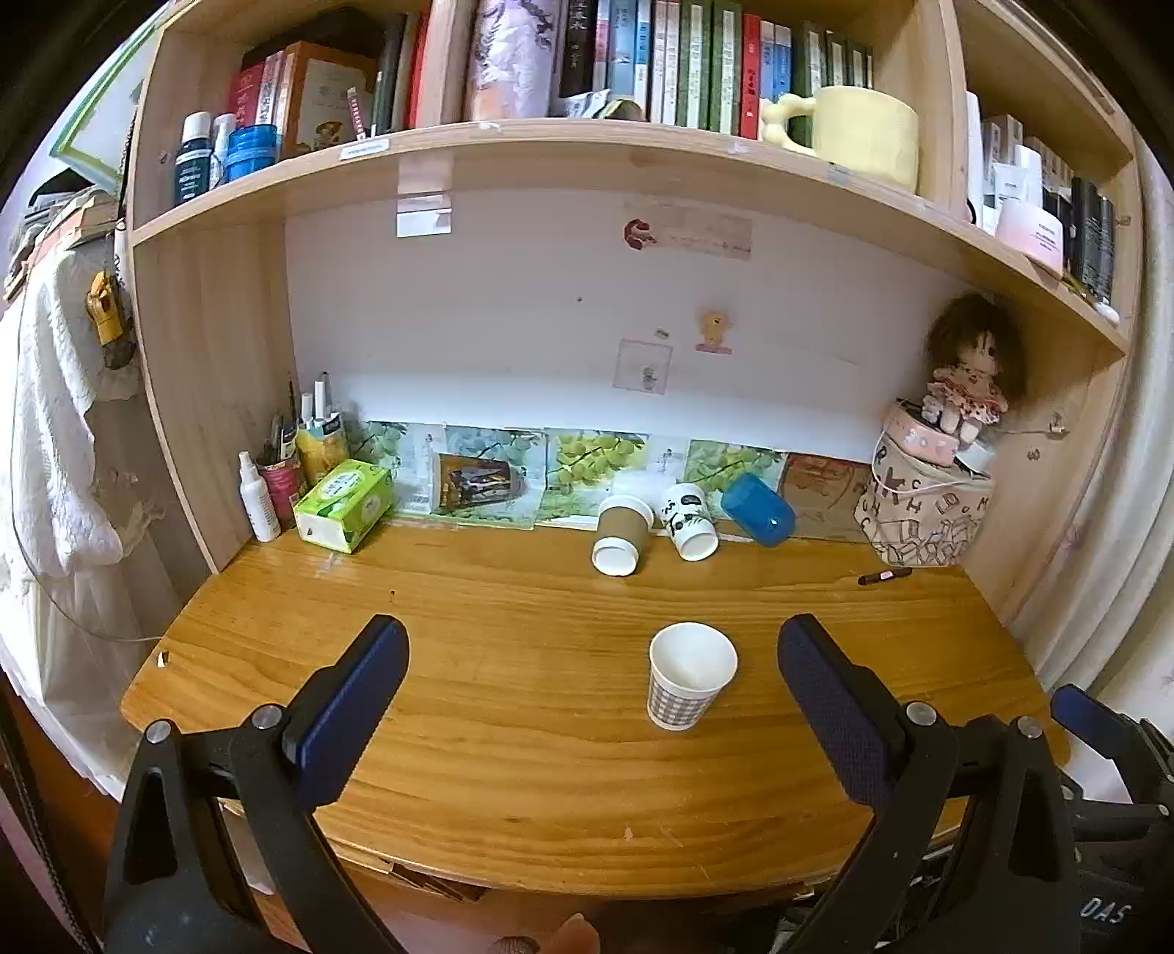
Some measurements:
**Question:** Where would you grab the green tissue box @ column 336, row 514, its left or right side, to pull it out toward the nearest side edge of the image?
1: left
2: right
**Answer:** 1: left

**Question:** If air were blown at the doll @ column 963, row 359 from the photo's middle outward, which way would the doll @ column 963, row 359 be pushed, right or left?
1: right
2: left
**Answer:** 1: right

